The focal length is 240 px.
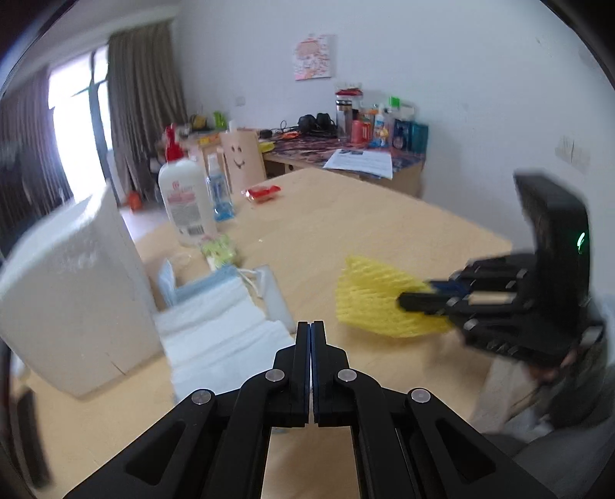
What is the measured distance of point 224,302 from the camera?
0.242 m

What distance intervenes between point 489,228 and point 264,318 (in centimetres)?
107.0

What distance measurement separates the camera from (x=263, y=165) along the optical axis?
861 mm

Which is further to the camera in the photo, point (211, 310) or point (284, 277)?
point (284, 277)

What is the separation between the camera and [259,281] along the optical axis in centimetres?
28.4

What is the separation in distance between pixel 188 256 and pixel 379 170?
1.829 ft

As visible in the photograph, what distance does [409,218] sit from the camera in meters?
0.410

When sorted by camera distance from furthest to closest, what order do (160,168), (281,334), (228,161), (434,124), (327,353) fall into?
1. (160,168)
2. (228,161)
3. (434,124)
4. (281,334)
5. (327,353)

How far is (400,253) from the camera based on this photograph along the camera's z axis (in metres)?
0.326

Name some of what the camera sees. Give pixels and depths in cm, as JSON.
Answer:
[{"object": "white tissues", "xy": [219, 326], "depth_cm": 22.5}]

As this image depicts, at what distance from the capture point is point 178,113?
237.8cm

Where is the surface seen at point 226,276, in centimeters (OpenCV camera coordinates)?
(-9.5, 1.0, 26.1)

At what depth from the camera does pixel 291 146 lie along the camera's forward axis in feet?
2.995

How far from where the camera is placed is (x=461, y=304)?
141 millimetres

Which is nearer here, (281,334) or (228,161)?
(281,334)

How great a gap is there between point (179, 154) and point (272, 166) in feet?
2.282

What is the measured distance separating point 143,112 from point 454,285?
11.831 ft

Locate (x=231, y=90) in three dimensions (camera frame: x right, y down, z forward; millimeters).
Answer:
(-698, -1590, 1593)
